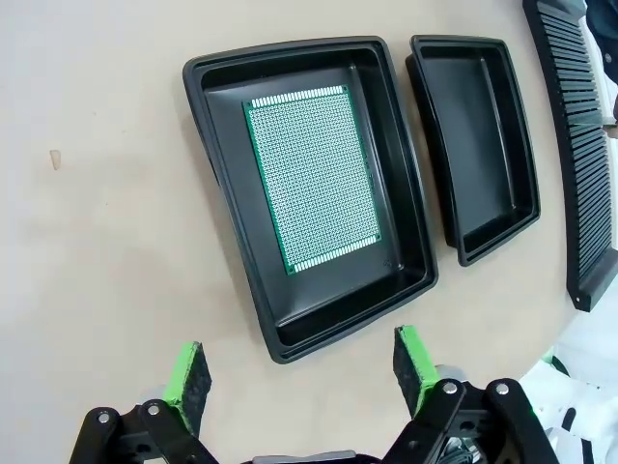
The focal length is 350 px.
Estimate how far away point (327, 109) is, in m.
0.229
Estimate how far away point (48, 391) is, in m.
0.170
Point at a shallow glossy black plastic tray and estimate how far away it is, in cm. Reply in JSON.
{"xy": [314, 306], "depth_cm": 24.1}
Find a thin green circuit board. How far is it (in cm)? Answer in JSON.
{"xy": [307, 147], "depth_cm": 22.7}
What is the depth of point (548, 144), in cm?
35.7
